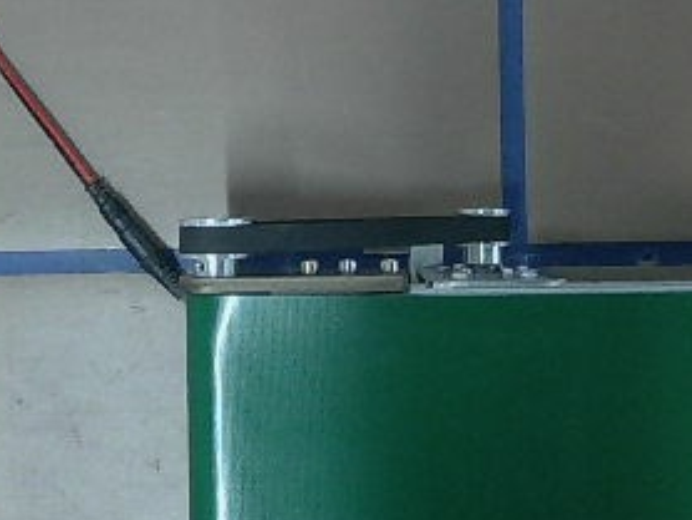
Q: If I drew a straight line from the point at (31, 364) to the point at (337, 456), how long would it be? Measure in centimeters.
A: 14.9 cm
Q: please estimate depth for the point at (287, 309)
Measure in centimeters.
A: 41.0 cm
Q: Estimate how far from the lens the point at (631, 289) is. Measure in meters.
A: 0.412 m
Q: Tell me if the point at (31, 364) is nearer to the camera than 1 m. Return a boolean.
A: true
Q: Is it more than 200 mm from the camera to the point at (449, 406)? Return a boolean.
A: true
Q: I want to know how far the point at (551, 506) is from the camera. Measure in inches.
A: 16.4 in
